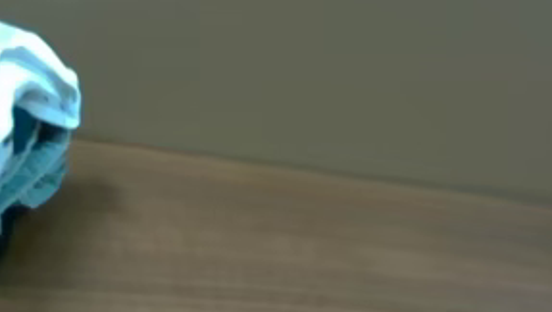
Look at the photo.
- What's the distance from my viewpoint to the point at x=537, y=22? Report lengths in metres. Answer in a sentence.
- The depth is 0.63 m.
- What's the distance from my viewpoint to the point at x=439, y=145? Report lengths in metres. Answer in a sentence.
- The depth is 0.68 m.
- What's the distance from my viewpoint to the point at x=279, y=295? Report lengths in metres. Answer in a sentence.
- The depth is 0.45 m.
